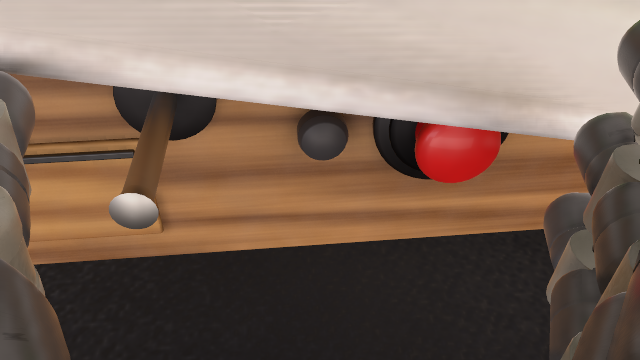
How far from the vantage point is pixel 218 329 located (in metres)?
1.02

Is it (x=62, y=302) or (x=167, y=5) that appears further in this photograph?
(x=62, y=302)

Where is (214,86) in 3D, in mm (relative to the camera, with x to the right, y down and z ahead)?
(-34, -30, 171)

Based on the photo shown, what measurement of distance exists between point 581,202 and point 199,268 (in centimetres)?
105.5

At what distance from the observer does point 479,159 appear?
0.48 meters

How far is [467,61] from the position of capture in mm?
210

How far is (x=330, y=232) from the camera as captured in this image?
600mm

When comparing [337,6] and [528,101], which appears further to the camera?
[337,6]

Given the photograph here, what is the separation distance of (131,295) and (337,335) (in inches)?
16.99

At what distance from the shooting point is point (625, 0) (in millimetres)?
351

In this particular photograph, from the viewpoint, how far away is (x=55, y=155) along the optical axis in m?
0.49

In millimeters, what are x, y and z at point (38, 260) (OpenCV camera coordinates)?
(-309, 88, 586)

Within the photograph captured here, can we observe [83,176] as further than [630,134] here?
Yes

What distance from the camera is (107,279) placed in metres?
1.13

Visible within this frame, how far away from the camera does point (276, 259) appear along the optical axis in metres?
1.17

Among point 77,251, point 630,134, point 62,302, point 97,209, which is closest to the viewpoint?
point 630,134

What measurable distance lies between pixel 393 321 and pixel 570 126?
895 mm

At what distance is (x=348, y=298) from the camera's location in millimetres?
1083

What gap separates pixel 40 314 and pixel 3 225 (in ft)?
0.06

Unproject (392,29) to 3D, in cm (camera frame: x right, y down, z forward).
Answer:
(3.0, -6.3, 22.3)

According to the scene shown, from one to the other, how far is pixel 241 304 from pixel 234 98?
946 millimetres

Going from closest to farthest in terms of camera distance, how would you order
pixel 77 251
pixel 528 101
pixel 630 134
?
pixel 630 134 → pixel 528 101 → pixel 77 251
